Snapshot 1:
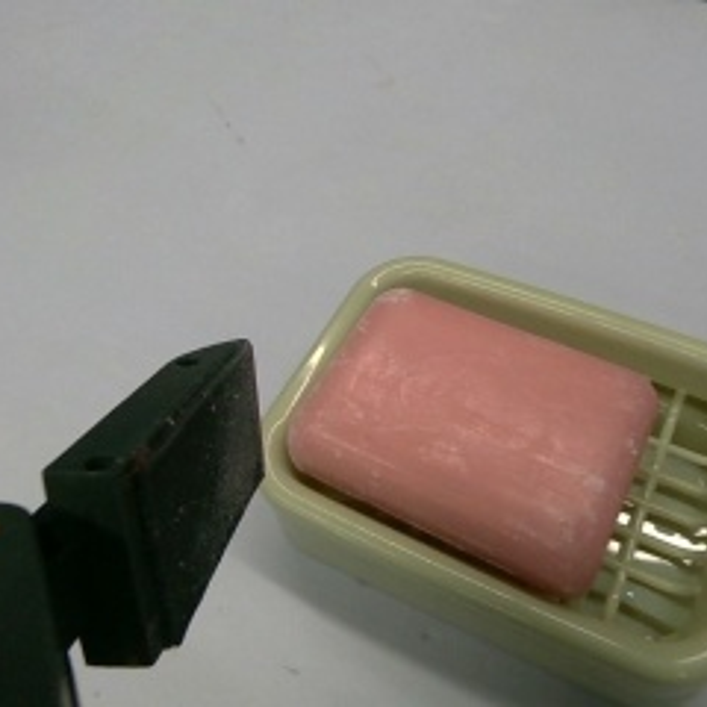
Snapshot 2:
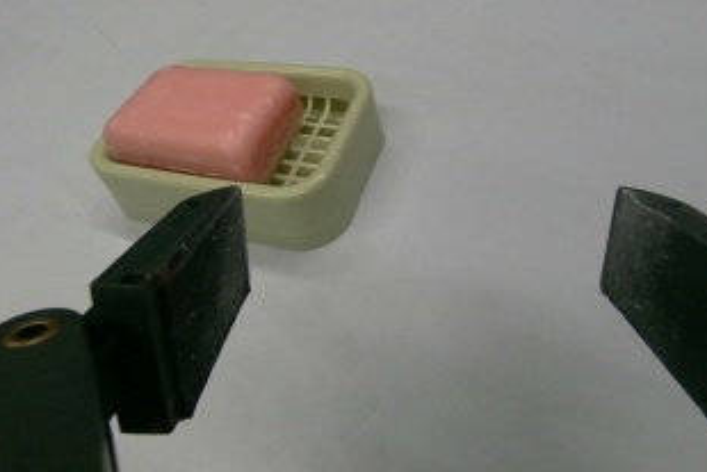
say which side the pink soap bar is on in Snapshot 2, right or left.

Left

